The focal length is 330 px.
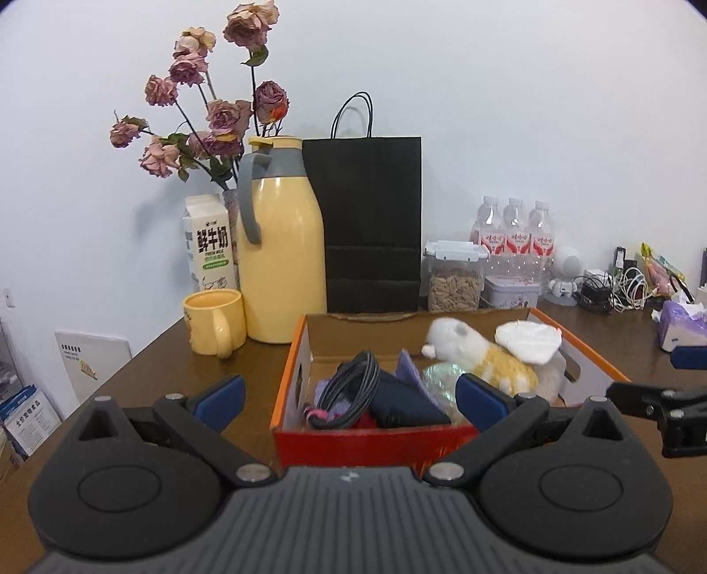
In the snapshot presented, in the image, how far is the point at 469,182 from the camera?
65.2cm

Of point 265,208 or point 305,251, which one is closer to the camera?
point 265,208

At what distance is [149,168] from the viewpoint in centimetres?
44.8

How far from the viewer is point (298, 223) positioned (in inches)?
18.40

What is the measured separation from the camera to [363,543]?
0.136ft

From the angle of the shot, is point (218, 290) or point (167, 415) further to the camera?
point (218, 290)

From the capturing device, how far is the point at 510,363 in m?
0.291

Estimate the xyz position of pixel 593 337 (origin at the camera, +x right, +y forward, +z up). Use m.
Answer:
(0.441, 0.483, -0.078)

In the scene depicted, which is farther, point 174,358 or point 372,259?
point 372,259

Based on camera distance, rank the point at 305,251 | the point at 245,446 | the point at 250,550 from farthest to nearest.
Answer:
the point at 305,251 > the point at 245,446 > the point at 250,550

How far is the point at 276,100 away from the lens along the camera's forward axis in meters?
0.452

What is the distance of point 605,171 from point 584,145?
0.090 m

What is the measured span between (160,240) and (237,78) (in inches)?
17.35

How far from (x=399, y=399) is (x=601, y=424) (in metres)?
0.219

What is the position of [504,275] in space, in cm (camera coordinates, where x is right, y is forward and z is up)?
(32.0, 63.9, 4.1)

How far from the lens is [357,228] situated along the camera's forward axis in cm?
59.3

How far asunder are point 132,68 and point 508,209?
1038 mm

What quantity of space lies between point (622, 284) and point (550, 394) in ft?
1.822

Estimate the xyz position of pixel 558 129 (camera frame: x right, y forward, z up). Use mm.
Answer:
(483, 590, 387)

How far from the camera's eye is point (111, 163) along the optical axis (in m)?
0.676

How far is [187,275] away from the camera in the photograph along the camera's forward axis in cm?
75.3

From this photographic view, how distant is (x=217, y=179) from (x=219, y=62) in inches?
13.17

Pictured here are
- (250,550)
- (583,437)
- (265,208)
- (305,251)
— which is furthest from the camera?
(305,251)
